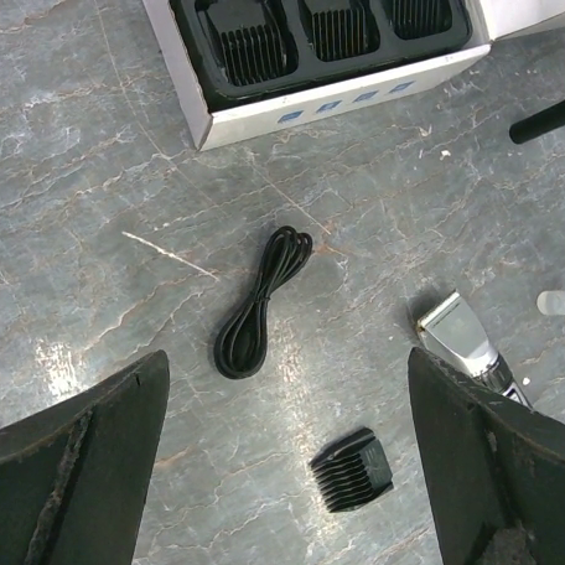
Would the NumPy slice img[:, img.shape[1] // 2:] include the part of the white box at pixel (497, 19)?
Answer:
yes
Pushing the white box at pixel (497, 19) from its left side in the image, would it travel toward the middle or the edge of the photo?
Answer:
the edge
